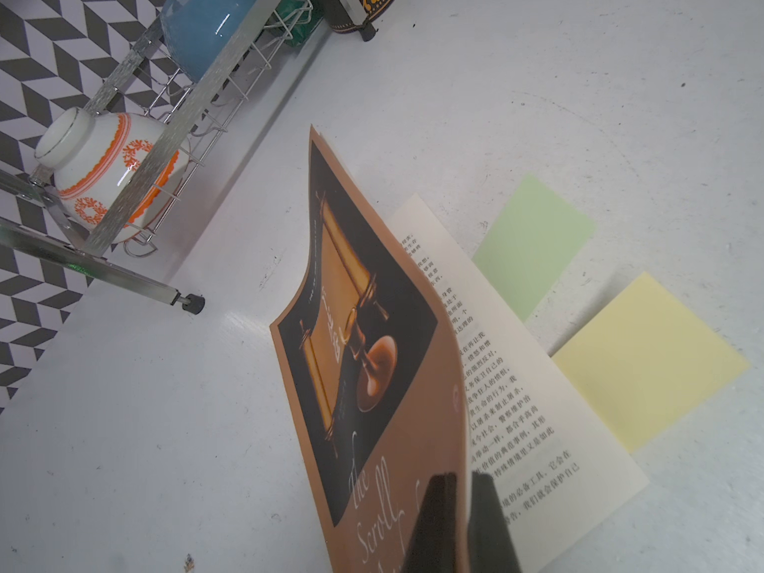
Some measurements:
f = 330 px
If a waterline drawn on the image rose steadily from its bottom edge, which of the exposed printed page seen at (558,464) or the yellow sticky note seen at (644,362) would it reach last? the yellow sticky note
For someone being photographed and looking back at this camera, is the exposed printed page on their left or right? left
